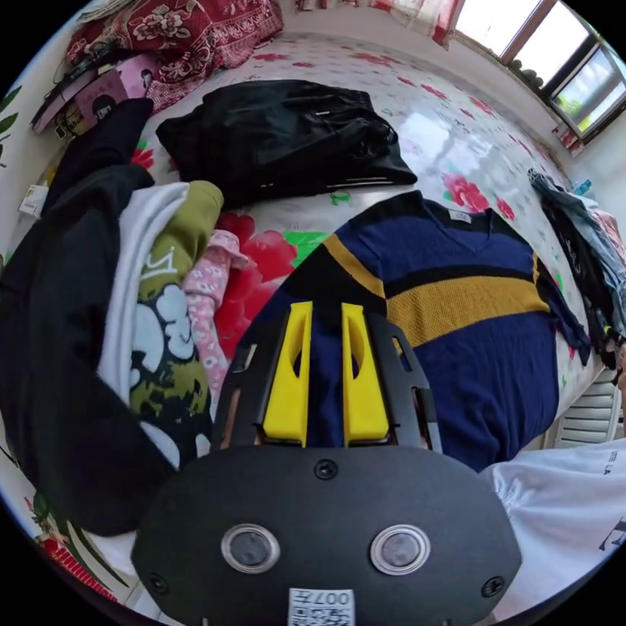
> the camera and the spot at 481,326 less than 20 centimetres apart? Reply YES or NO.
NO
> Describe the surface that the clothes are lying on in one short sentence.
The clothes are on a pale, shiny surface with a red floral pattern.
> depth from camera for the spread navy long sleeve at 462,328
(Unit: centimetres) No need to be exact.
26 centimetres
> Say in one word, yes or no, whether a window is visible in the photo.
Yes
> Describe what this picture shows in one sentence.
A black gripper with yellow fingers is held over assorted clothes, including a navy top with mustard and black stripes, on a flower-patterned surface in a room.
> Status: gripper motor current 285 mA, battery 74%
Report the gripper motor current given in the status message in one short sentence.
The gripper motor current is 285 mA.
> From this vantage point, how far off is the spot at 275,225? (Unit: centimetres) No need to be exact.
27 centimetres
